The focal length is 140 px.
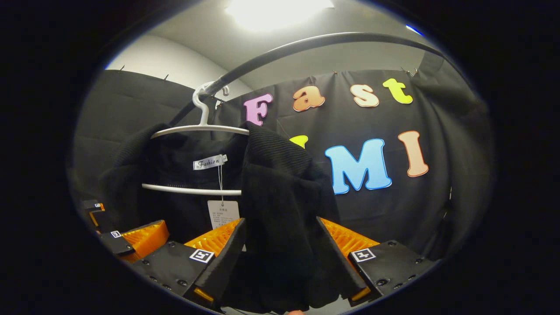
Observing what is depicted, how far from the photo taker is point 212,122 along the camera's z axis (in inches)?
47.34

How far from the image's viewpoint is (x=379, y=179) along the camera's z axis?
1.982 feet

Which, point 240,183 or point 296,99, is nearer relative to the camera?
point 240,183

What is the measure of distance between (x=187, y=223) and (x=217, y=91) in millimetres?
235

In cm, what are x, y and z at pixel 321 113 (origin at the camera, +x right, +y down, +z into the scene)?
(25.3, -33.8, 83.0)

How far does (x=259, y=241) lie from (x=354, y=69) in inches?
52.35

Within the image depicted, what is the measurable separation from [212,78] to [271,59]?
8.111ft

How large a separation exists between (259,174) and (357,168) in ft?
2.19

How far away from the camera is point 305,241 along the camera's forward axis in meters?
0.15

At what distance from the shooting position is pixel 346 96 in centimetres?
78.0

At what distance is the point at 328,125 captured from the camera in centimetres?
79.1

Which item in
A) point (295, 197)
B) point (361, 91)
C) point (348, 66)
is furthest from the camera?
point (348, 66)

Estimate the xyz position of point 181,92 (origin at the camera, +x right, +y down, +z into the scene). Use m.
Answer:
(-0.874, -0.669, 0.851)

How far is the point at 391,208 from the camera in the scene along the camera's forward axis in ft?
1.76

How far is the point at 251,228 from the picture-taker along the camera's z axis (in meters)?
0.15

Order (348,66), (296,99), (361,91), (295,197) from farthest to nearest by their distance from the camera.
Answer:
(348,66) → (296,99) → (361,91) → (295,197)

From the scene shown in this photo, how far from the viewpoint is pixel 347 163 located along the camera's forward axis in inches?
27.61

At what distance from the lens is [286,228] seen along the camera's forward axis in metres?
0.15

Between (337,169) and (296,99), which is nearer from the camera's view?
(337,169)

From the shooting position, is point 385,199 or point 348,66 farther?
point 348,66

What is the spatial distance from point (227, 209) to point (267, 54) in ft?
0.77

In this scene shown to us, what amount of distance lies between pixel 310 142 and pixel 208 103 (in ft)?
3.67

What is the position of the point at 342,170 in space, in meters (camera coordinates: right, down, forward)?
(0.325, 0.059, 0.705)
